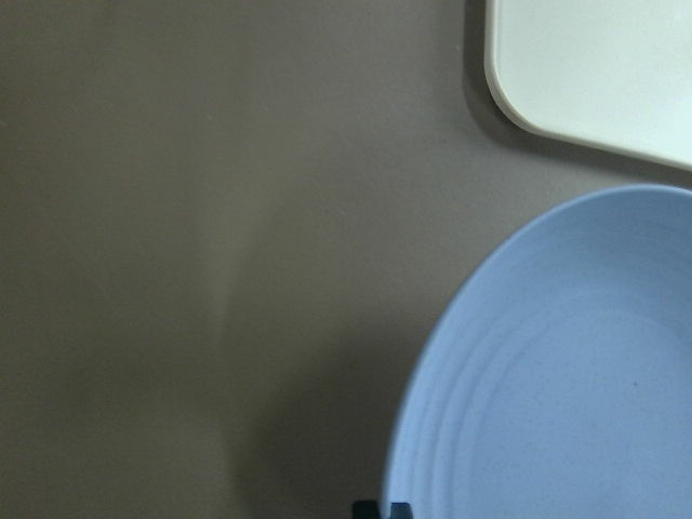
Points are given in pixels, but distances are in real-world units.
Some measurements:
How far is pixel (582, 171) to pixel (524, 361)? A rough figure will do.
=> 14 cm
Can you measure pixel (679, 90) to pixel (148, 348)? A rough figure will do.
=> 32 cm
i need the depth for pixel (148, 348)
A rough figure will do.
=> 19 cm
pixel (122, 167) further than 9 cm from cam
Yes or no?
=> yes
distance camera pixel (679, 90)
A rough figure will do.
=> 30 cm
